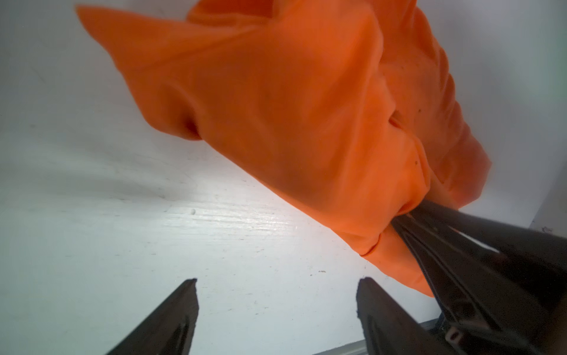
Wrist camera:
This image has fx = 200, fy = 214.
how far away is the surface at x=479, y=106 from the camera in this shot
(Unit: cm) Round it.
24cm.
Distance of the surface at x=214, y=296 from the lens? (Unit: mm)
162mm.
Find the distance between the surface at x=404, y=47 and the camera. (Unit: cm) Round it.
16cm.
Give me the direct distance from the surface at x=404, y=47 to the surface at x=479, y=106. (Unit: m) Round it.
0.16m.
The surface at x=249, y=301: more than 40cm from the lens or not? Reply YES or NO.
NO.
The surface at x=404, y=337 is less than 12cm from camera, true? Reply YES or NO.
YES.
